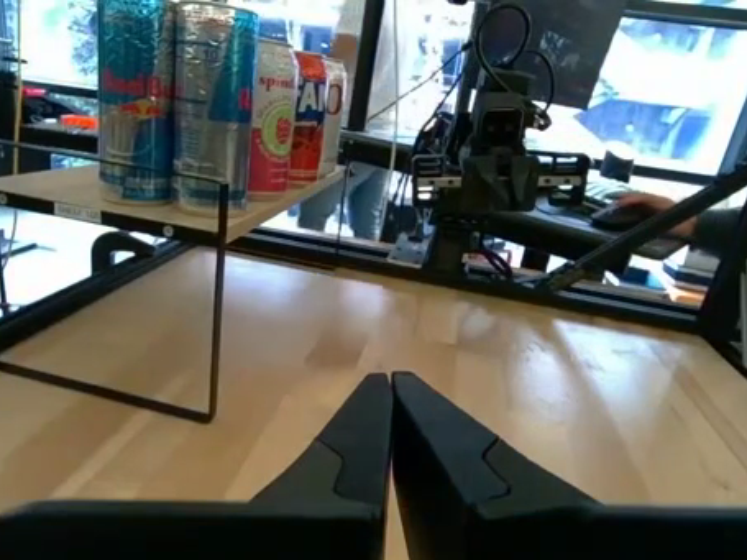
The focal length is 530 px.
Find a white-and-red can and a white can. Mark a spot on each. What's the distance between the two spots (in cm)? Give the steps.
White-and-red can: at (276, 63), depth ≈ 40.5 cm
White can: at (335, 68), depth ≈ 54.4 cm
Offset in the image plane ≈ 7.3 cm
Depth offset = 54.4 - 40.5 = 13.9 cm
Straight-line distance = √(offset in the image plane² + depth offset²) = √(7.3² + 13.9²) = 15.7 cm
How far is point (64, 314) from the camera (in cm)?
52.6
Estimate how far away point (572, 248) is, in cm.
90.2
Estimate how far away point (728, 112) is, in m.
2.90
